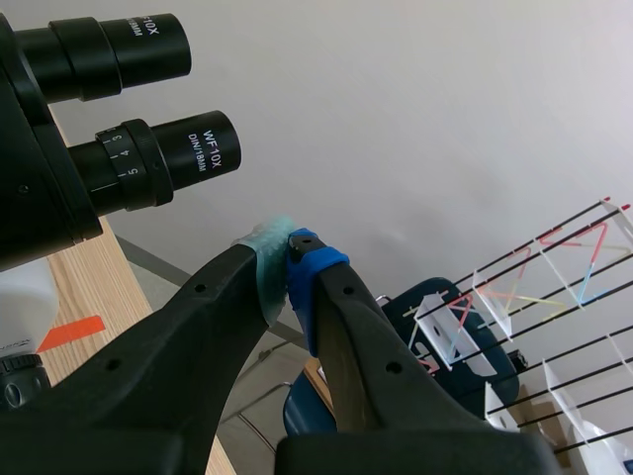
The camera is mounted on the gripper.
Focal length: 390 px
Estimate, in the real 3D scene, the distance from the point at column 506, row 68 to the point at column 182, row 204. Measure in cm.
~101 centimetres.
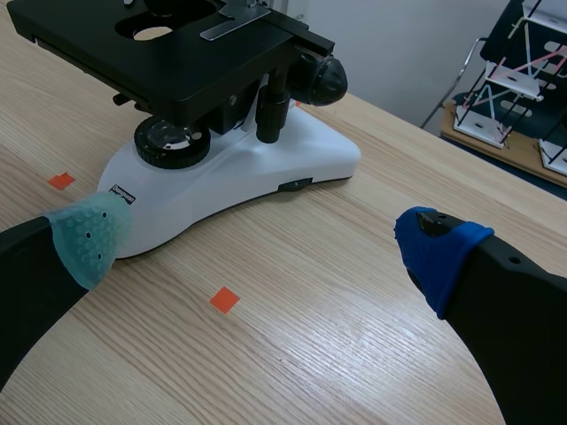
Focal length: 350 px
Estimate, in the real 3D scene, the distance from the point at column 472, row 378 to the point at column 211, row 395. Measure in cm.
~23 centimetres.
